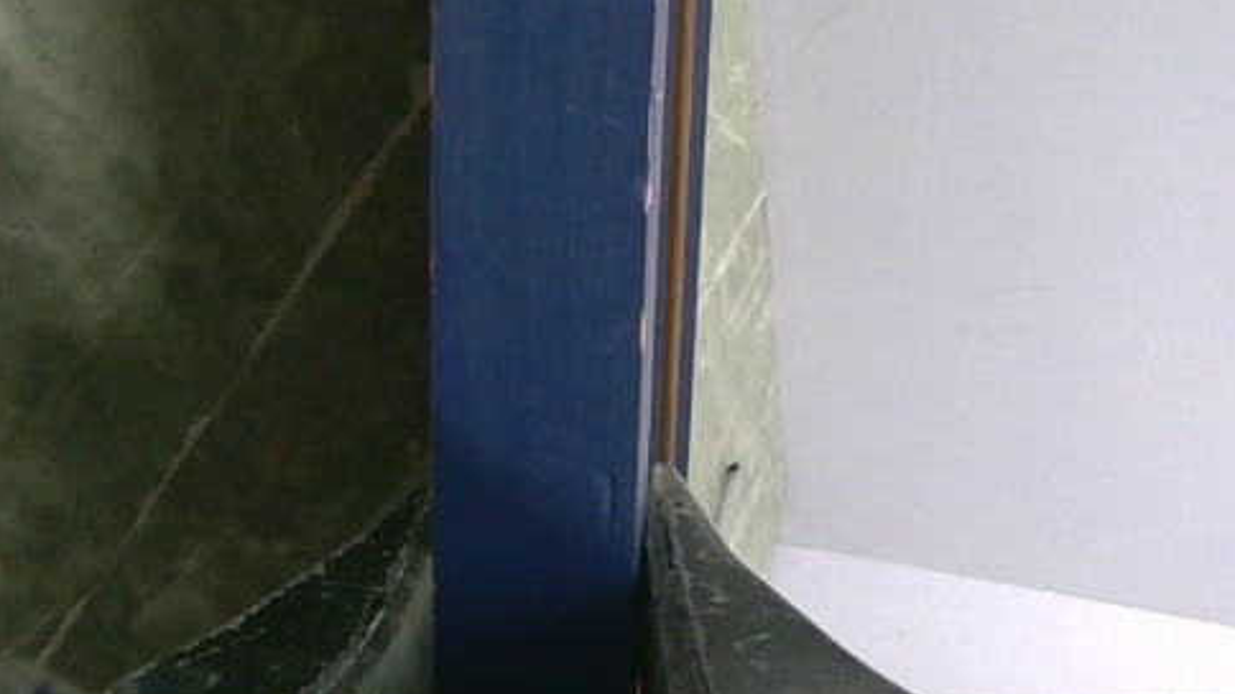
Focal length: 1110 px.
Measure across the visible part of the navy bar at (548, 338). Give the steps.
True span ≈ 1.8 cm
Edge pixels: (434, 338), (643, 339)
Span in pixels = sqrt((643 - 434)^2 + (339 - 338)^2) = 209 px
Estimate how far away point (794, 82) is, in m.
0.579
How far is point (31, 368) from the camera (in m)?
0.166
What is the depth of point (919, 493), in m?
0.807
